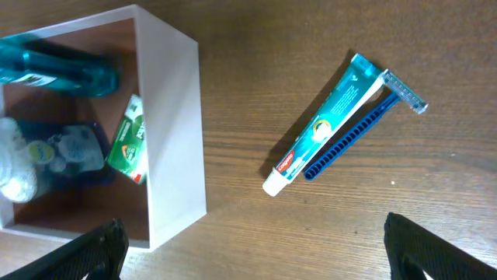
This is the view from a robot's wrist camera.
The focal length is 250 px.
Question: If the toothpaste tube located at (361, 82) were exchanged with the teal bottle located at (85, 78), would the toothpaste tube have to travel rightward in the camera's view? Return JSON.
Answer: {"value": "no"}

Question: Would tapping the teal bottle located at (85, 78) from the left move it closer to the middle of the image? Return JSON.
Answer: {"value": "yes"}

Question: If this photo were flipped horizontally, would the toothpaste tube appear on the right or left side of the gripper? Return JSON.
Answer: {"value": "left"}

